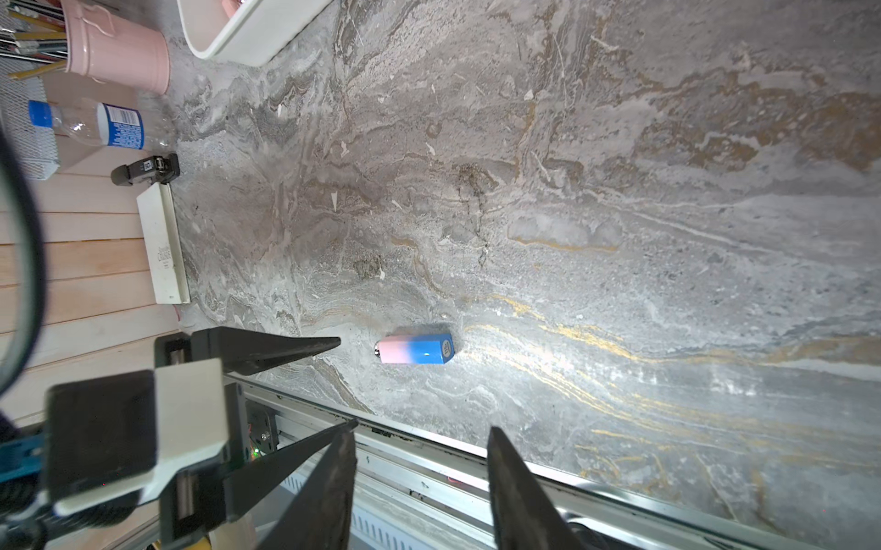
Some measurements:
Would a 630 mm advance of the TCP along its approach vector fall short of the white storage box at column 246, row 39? no
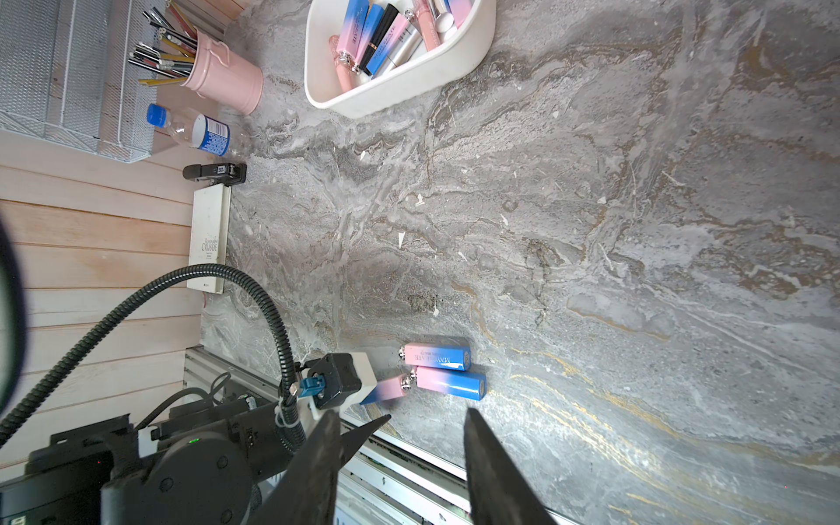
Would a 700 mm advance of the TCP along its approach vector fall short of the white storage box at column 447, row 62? no
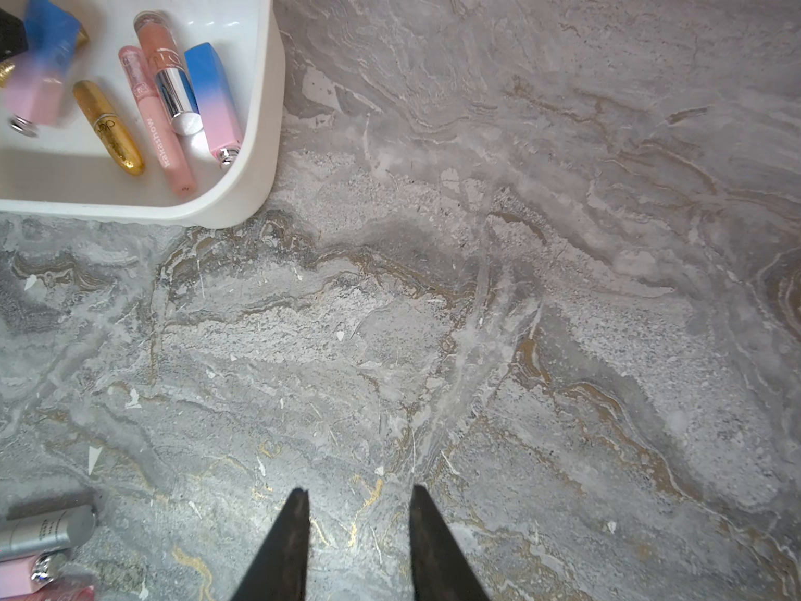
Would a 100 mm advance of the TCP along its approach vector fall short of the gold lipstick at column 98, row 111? yes
